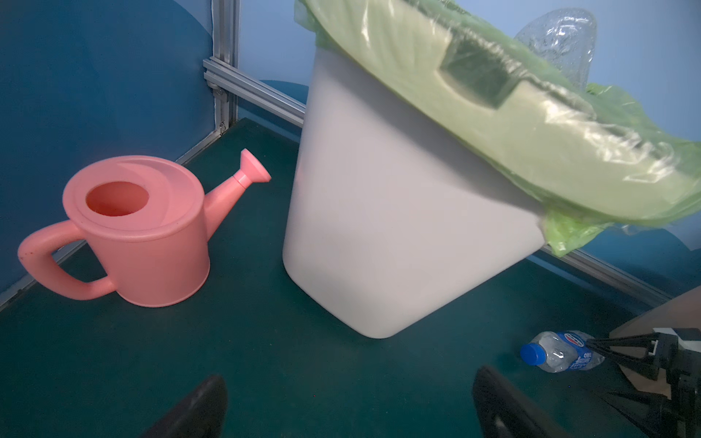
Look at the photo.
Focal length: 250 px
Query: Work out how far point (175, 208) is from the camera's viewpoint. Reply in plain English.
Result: The distance between the lens and point (175, 208) is 21 centimeters.
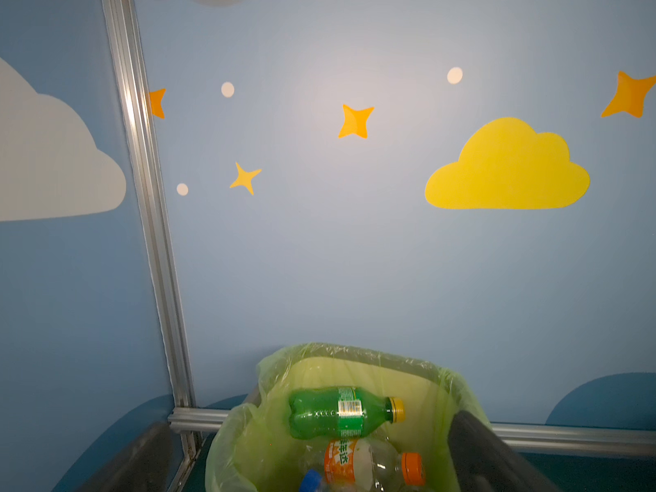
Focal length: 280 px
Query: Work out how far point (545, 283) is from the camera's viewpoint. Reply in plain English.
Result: The distance between the lens and point (545, 283) is 51 centimeters.
